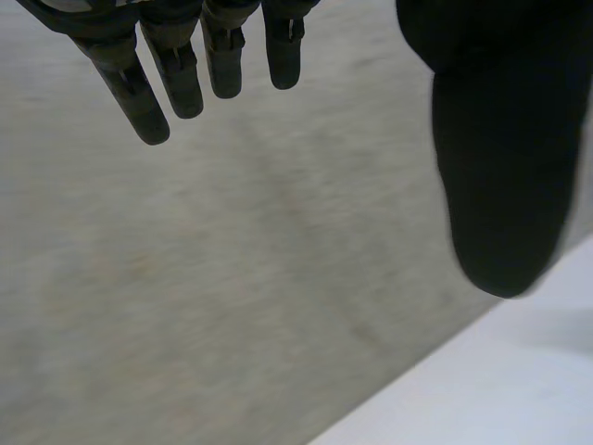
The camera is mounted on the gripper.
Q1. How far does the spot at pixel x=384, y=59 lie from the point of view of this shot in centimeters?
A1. Close to 76.3 centimeters.

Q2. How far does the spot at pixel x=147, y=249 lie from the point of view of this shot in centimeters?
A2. Close to 60.9 centimeters.

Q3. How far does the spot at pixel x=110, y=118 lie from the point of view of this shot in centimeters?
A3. Close to 62.6 centimeters.

